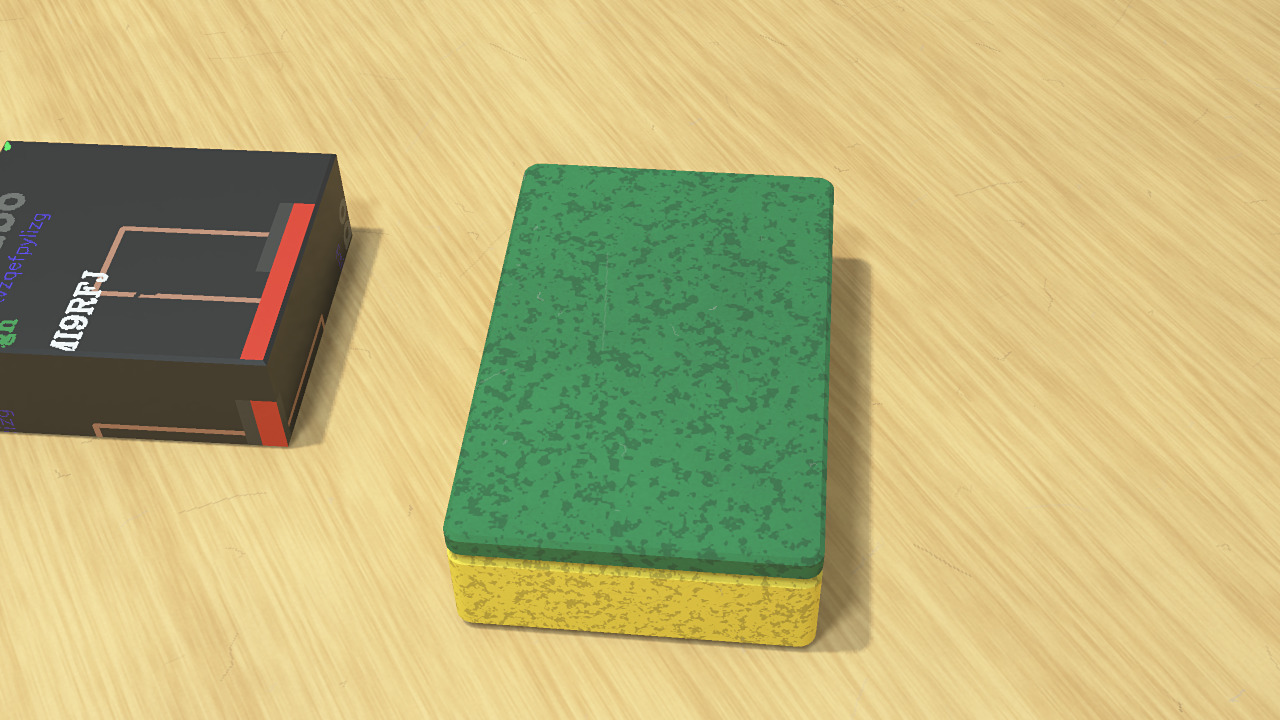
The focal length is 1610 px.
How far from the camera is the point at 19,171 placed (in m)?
0.372

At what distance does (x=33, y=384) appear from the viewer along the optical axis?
0.340 metres

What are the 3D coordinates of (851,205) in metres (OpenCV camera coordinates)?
(0.052, -0.038, 0.400)

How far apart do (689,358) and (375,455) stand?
0.240ft

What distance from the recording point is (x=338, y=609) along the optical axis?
319 millimetres

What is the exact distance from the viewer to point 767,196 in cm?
35.9

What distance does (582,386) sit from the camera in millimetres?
320

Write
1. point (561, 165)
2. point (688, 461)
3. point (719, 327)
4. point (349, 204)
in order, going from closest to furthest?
point (688, 461) < point (719, 327) < point (561, 165) < point (349, 204)

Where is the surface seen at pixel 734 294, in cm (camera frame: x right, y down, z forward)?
(2.0, -1.4, 33.7)

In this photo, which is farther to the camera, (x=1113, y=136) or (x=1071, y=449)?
(x=1113, y=136)

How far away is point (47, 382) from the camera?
1.111 feet

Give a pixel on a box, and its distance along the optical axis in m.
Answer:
(164, 289), 0.344 m

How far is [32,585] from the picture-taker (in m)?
0.325

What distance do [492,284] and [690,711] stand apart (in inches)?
4.89

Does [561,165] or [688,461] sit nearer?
[688,461]

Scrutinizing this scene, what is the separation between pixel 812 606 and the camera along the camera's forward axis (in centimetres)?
30.1

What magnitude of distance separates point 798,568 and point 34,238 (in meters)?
0.186

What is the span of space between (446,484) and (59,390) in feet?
0.275
